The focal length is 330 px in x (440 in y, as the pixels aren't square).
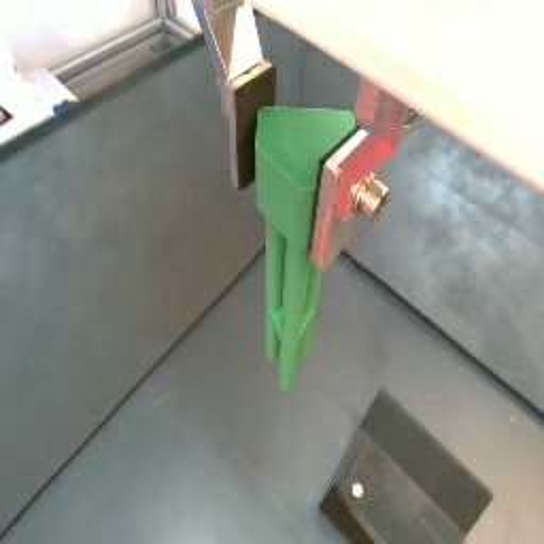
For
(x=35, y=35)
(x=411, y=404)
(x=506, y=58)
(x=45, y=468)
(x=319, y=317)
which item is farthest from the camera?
(x=35, y=35)

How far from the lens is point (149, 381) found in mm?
381

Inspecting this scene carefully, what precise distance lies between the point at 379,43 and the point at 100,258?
13.33 inches

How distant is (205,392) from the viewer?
1.241 ft

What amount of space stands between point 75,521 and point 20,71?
2.341 feet

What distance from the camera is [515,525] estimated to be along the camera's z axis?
328mm

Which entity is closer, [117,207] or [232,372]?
[117,207]

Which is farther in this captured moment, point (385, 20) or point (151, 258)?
point (151, 258)

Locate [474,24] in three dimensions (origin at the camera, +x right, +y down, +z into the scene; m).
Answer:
(0.042, -0.037, 0.066)

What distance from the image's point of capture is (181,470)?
338 millimetres

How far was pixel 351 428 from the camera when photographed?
36.6cm

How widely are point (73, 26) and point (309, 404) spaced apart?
81.9 cm

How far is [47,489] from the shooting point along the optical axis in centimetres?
32.5

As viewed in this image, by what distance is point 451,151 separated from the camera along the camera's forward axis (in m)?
0.402

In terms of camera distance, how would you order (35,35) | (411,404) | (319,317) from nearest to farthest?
(411,404)
(319,317)
(35,35)

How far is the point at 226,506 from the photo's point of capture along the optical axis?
325 mm

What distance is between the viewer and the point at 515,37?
6.3 cm

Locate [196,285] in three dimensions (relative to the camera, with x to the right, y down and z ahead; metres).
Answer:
(-0.085, 0.011, 0.411)

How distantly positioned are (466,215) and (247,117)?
36.2 centimetres

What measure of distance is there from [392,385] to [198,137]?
1.061 feet

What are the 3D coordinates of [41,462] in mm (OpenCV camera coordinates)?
(-216, 136, 318)

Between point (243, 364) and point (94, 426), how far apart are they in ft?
0.542

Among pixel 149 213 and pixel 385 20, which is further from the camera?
pixel 149 213
